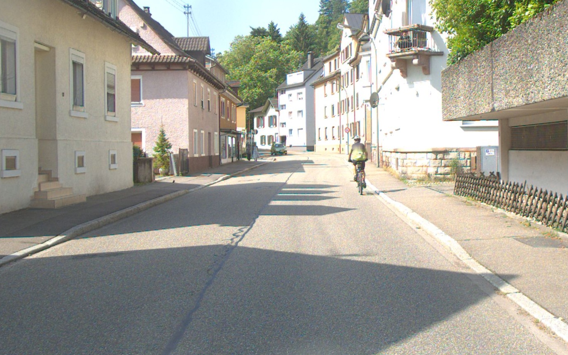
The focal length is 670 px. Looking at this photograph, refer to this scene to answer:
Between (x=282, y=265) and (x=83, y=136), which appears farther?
(x=83, y=136)

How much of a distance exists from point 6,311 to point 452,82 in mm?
12633

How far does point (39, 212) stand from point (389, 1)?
21209 millimetres

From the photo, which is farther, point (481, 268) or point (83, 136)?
point (83, 136)

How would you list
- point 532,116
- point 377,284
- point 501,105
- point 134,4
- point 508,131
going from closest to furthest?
point 377,284
point 501,105
point 532,116
point 508,131
point 134,4

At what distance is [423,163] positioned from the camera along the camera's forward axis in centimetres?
2603

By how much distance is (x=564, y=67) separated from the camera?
30.5 ft

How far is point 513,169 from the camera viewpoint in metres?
17.4

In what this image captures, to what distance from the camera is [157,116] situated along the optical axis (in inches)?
1414

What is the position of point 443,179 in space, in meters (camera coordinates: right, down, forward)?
(6.16, 0.10, 25.59)

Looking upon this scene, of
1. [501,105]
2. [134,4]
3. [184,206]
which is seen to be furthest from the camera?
[134,4]

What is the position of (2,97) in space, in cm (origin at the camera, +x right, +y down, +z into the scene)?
(-625, -170, 1533)

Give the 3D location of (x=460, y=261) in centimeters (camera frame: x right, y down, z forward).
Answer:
(235, 107, 883)

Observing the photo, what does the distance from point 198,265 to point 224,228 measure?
402 centimetres

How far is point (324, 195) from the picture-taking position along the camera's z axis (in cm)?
2067

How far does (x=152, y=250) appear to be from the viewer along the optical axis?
1068 cm

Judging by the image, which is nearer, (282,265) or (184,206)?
(282,265)

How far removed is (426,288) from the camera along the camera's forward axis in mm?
7237

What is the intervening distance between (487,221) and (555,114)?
12.6 ft

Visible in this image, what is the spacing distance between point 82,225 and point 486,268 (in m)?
9.04

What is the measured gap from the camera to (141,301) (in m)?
7.01

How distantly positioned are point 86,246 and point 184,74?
2472 centimetres

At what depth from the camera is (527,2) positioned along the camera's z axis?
37.7 ft
